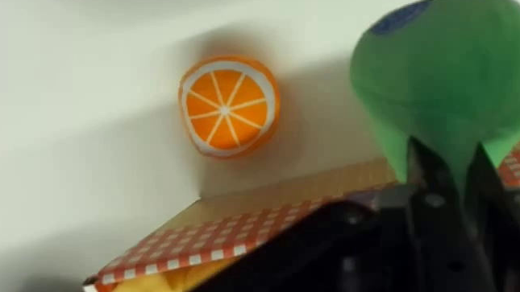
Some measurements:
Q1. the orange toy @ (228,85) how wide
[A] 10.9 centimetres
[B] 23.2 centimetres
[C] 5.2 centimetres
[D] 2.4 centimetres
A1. C

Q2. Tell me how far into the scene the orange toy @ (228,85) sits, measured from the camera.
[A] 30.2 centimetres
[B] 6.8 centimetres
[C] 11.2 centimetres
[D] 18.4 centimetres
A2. A

